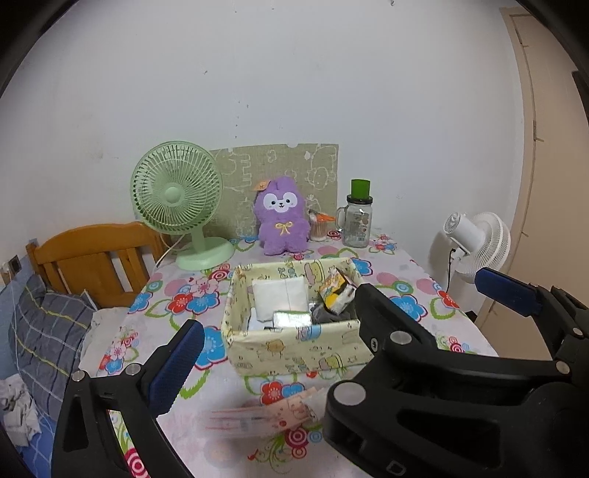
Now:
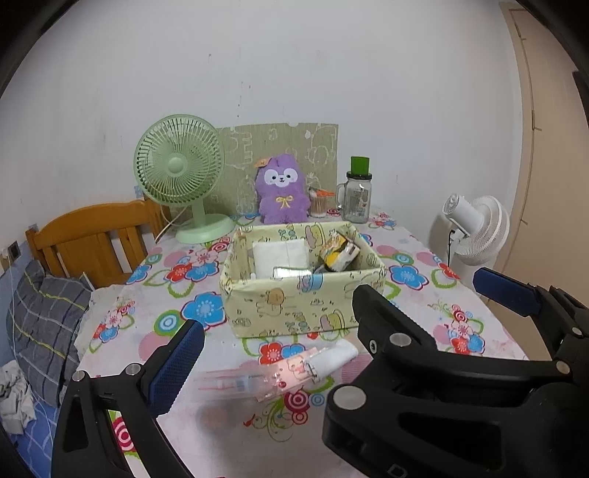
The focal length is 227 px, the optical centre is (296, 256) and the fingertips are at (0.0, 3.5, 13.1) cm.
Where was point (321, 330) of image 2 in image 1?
[320, 369]
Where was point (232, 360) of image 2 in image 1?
[236, 400]
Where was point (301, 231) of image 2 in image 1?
[301, 269]
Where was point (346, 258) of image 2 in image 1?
[345, 300]
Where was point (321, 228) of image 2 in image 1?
[321, 265]
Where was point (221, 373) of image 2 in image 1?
[225, 413]
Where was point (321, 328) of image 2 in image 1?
[319, 368]
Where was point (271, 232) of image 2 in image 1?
[271, 271]
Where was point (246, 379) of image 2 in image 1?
[249, 421]
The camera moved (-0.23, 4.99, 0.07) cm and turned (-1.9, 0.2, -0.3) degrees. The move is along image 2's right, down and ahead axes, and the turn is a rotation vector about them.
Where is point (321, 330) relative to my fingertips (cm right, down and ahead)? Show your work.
Same point in image 1: (320, 369)
Lens distortion: too large to triangulate
Depth by eye ≈ 29.2 cm
Right of the camera ≈ 3.3 cm
Down from the camera ≈ 9.8 cm
From the fingertips = (right, down, depth) - fingertips = (3.3, 9.8, 29.2) - (0.0, 3.5, 13.1) = (3.3, 6.3, 16.1) cm
Would the fingertips close on that exact spot? no
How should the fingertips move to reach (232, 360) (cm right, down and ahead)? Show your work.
Same point in image 1: (236, 400)
Lens distortion: too large to triangulate
Depth by eye ≈ 26.0 cm
Right of the camera ≈ -8.2 cm
Down from the camera ≈ 13.3 cm
From the fingertips = (right, down, depth) - fingertips = (-8.2, 13.3, 26.0) - (0.0, 3.5, 13.1) = (-8.2, 9.8, 12.9) cm
Would the fingertips close on that exact spot? no
